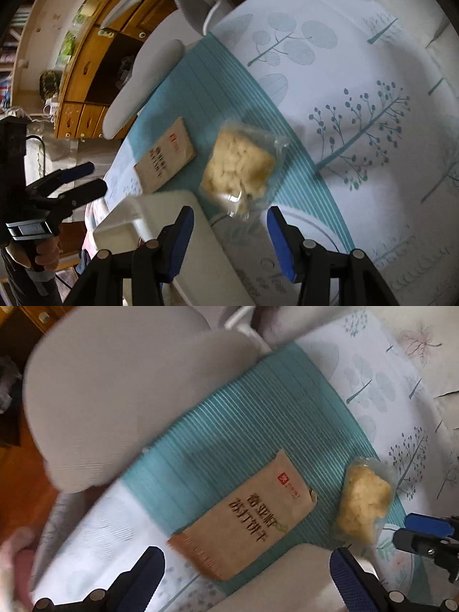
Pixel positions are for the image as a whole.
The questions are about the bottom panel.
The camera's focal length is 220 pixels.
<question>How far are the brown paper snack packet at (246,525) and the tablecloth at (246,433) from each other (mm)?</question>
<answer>75</answer>
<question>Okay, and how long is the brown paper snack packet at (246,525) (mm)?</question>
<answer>118</answer>
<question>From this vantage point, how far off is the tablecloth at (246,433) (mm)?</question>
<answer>180</answer>
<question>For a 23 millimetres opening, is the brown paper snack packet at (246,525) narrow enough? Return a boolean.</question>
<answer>False</answer>
